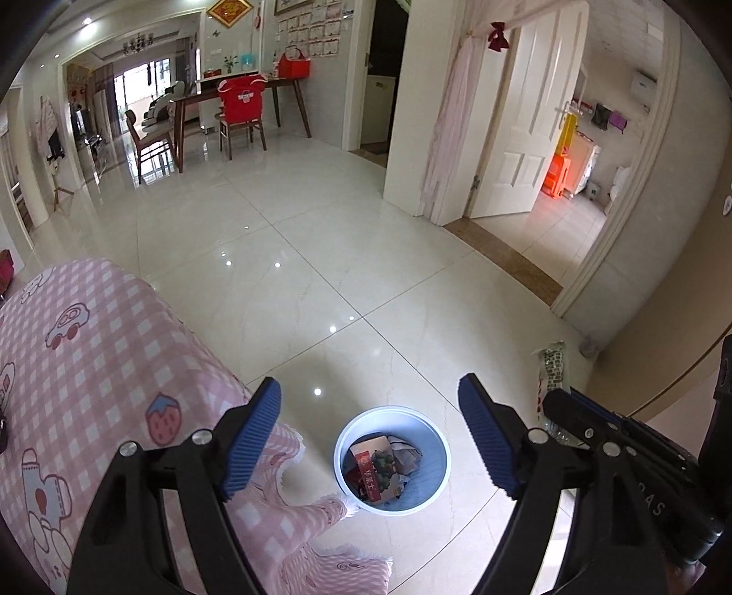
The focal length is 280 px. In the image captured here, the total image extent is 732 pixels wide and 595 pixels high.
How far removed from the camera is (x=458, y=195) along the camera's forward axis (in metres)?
1.482

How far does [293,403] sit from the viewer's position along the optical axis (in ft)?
2.714

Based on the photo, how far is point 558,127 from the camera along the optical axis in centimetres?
135.6

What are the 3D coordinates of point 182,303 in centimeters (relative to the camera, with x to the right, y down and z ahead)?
(-79.9, -1.3, 102.5)

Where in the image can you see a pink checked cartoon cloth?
(92, 366)

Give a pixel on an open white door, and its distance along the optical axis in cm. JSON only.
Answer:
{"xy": [526, 114], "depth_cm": 119.1}

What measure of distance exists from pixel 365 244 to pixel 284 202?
0.641m

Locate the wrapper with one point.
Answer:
[554, 366]

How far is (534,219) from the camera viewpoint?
1.870 m

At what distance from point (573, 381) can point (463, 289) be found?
0.673m

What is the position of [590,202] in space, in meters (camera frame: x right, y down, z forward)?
(2.916, -1.351, 2.649)

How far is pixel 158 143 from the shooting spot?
1.946m

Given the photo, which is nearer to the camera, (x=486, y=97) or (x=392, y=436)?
(x=392, y=436)

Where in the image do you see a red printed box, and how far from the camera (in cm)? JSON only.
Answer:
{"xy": [373, 472], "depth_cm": 61.7}

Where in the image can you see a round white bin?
[341,440]

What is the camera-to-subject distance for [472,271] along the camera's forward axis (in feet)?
4.374

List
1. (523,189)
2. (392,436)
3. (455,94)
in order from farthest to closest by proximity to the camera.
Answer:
(523,189)
(455,94)
(392,436)

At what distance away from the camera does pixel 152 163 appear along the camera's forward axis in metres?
2.099

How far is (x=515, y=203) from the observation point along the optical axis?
5.850 feet

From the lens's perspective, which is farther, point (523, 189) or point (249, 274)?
point (523, 189)

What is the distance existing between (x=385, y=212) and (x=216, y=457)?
1.672 meters

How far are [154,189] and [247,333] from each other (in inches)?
75.44
